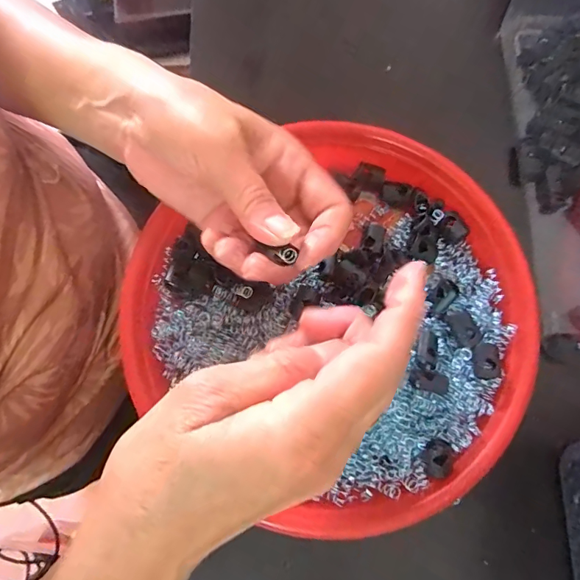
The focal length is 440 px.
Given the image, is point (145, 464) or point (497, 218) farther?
point (497, 218)

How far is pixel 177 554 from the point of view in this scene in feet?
0.517

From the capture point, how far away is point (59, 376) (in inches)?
11.99

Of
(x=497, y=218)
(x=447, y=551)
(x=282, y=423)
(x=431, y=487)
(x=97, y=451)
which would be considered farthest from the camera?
(x=97, y=451)

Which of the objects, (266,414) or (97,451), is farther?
(97,451)

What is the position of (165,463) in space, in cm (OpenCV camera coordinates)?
(-4.1, 5.7, 14.6)

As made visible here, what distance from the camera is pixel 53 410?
1.016ft

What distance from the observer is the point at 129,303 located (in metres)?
0.268

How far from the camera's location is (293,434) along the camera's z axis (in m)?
0.143

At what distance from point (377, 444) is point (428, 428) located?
0.031 m

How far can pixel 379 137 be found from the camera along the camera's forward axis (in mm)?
282

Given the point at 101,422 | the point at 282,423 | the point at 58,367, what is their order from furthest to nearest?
the point at 101,422, the point at 58,367, the point at 282,423

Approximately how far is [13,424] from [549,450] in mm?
347

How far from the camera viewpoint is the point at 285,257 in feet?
0.655

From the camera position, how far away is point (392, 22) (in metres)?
0.443

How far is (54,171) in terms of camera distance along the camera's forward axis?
326 mm

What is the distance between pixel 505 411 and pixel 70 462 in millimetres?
340

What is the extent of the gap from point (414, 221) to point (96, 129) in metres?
0.197

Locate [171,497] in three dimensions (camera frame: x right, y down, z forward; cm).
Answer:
(-3.9, 6.8, 14.6)

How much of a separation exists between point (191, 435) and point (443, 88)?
432 millimetres

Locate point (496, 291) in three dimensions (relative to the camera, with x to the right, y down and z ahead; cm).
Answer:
(12.6, 0.1, 27.1)

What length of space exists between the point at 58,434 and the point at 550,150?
1.368 feet

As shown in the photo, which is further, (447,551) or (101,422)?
(101,422)
